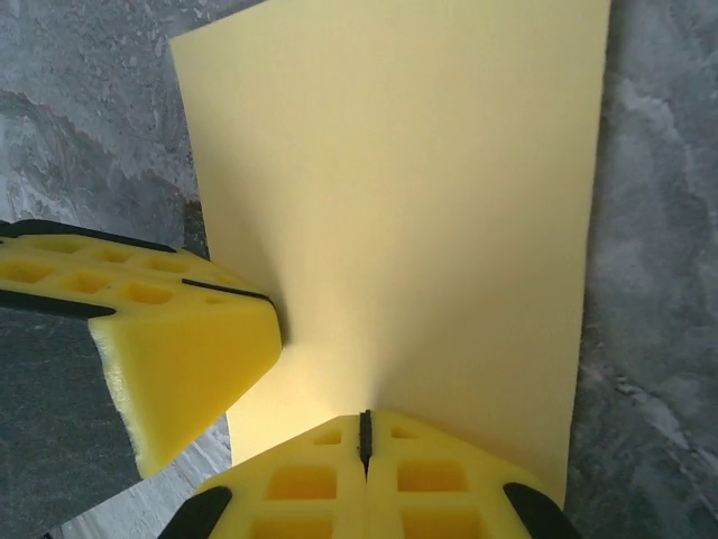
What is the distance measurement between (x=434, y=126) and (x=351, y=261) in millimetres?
32

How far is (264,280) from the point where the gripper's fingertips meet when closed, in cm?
4.5

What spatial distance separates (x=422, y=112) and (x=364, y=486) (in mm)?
60

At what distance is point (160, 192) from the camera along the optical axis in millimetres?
135

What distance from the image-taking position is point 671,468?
6.1cm

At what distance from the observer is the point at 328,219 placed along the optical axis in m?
0.09

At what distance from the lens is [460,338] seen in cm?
7.9

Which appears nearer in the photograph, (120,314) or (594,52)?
(594,52)

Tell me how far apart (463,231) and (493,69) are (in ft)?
0.08

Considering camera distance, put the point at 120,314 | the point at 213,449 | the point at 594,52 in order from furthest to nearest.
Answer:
the point at 213,449, the point at 120,314, the point at 594,52

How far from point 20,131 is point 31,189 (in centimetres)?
2.7

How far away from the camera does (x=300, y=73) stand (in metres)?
0.09

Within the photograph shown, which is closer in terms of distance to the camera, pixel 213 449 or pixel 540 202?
pixel 540 202

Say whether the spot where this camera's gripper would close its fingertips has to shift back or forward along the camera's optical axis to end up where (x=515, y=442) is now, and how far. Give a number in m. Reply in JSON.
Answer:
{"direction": "back", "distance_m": 0.018}

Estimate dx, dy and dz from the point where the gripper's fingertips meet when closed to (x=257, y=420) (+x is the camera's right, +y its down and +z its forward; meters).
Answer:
(-0.031, 0.008, 0.032)

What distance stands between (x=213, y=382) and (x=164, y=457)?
0.02 metres

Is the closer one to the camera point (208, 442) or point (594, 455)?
point (594, 455)

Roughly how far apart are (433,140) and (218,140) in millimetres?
62

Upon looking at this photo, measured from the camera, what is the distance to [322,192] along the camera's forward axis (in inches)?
3.64

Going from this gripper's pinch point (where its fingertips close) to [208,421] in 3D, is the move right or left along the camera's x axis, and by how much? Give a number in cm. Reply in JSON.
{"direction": "left", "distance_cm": 3.4}

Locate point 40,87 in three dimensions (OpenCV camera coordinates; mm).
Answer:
(-132, -75, 179)

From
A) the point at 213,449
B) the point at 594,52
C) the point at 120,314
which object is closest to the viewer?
the point at 594,52

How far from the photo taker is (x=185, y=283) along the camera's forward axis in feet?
0.34

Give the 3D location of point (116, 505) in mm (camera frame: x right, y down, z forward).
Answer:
(-129, 125, 229)

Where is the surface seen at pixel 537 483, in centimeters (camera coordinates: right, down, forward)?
(2.6, 3.1, 6.3)

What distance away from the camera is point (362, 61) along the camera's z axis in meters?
0.08

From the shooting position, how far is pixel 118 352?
7.7 centimetres
